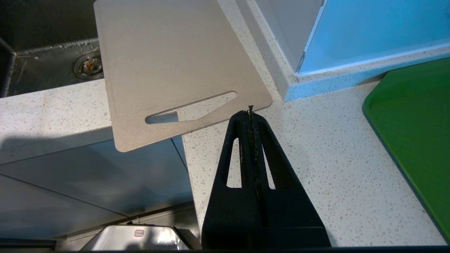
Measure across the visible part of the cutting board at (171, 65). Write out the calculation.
True size ~ 25.4 cm
Opposite edges: (105, 76), (247, 54)
Apparent size = sqrt((247 - 105)**2 + (76 - 54)**2) = 144 px
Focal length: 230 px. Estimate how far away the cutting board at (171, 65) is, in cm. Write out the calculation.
Depth = focal length * true size / apparent size = 230 * 25.4 / 144 = 40.6 cm
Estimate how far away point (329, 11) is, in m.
0.25
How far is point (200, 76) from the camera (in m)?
0.39
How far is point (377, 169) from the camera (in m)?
0.32
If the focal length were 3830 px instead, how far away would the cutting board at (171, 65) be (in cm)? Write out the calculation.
Depth = focal length * true size / apparent size = 3830 * 25.4 / 144 = 675.6 cm
